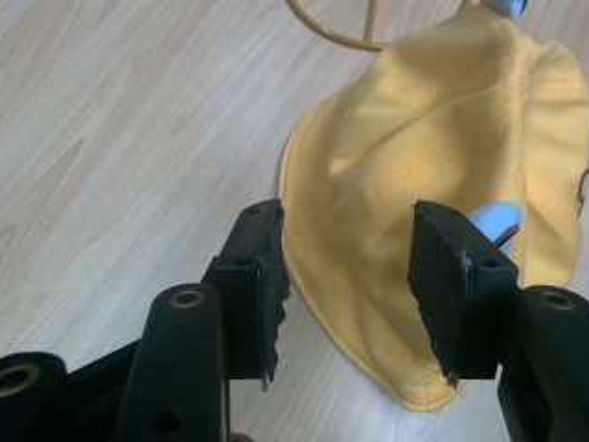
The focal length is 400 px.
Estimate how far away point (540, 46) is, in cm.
15.6
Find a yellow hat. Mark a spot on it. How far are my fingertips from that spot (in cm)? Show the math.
Where the fingertips would meet: at (347, 244), depth ≈ 11.2 cm
Yellow hat: at (455, 129), depth ≈ 16.3 cm
Ahead = object depth - fingertip depth = 16.3 - 11.2 = 5.1 cm
Right of the fingertips ≈ 4.9 cm
Down from the fingertips ≈ -4.4 cm
Total distance = √(ahead² + right² + down²) = √(5.1² + 4.9² + (-4.4)²) = 8.3 cm
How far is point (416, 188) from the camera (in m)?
0.17
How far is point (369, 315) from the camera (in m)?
0.22
